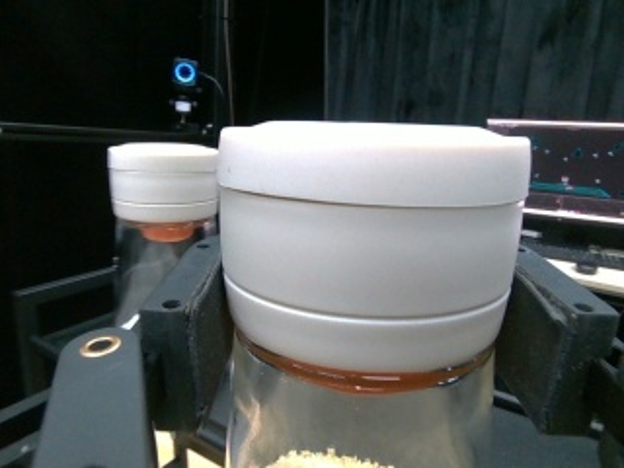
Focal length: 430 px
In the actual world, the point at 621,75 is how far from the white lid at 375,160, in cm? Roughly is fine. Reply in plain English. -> A string stretched from the point at 621,75 to the white lid at 375,160 would measure 215 centimeters.
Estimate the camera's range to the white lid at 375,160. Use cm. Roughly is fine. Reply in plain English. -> In camera coordinates, the white lid at 375,160 has a depth of 6 centimeters.
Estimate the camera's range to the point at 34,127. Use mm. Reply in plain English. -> The distance between the lens and the point at 34,127 is 967 millimeters.
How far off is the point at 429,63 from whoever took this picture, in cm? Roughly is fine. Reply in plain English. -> The camera is separated from the point at 429,63 by 213 centimeters.
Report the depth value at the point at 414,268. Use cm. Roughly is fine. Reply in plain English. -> From where the picture was taken, the point at 414,268 is about 6 centimeters away.
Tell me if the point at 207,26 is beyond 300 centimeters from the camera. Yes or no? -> No.
